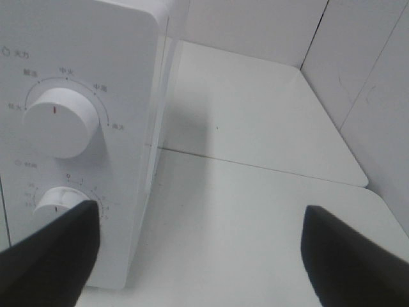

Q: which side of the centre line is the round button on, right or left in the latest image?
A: left
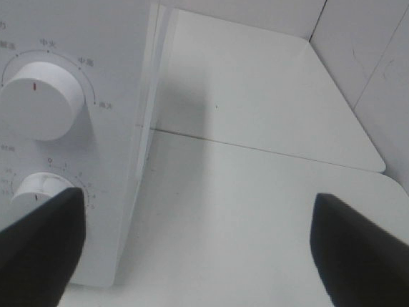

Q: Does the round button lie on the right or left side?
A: left
